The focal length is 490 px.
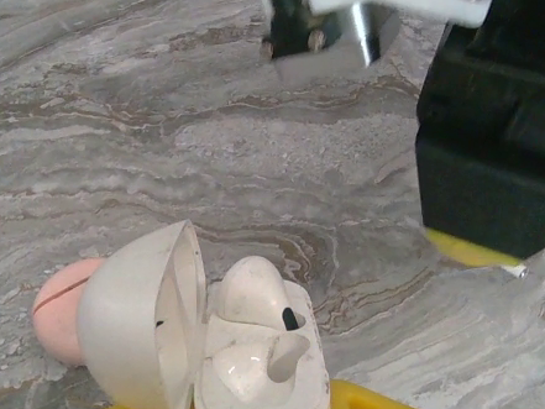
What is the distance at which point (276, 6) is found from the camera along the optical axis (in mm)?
160

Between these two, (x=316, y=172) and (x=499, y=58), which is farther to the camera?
(x=316, y=172)

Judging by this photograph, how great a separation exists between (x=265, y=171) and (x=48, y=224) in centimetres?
12.3

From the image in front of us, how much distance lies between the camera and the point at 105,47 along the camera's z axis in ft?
1.26

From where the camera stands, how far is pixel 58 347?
19.0 cm

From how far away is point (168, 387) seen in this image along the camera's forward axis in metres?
0.06

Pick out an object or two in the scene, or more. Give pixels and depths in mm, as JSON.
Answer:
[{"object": "lid", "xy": [142, 324], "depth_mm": 62}]

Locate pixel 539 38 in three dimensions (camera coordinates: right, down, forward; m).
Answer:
(0.072, -0.044, 0.134)

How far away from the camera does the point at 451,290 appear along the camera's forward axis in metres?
0.23

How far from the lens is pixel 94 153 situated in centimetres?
29.7

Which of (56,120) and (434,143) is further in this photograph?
(56,120)

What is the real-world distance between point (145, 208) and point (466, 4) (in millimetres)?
186

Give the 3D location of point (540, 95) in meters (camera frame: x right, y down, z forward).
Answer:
(0.065, -0.026, 0.120)

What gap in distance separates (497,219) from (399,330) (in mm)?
75

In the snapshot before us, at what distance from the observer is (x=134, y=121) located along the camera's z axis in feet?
1.04

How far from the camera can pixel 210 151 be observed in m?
0.29

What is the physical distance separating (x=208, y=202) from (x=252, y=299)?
0.605ft
